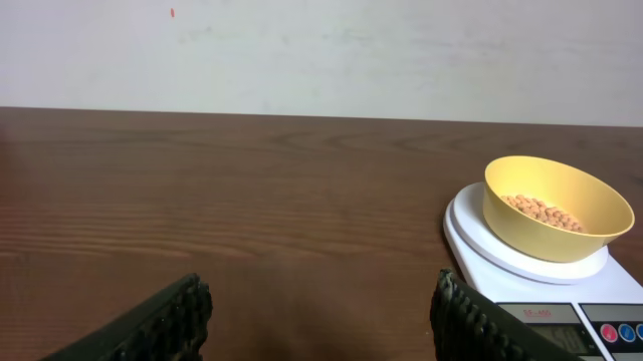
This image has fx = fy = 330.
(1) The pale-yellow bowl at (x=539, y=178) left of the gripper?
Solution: nope
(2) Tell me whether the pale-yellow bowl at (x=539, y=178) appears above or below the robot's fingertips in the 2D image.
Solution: above
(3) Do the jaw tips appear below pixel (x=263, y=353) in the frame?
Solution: nope
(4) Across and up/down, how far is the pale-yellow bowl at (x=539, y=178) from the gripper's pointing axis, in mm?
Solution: right 226mm and down 75mm
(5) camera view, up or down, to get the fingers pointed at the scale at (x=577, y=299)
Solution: down
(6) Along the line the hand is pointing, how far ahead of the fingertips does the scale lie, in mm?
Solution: 129mm
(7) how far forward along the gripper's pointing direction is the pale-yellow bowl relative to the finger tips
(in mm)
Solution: 236mm
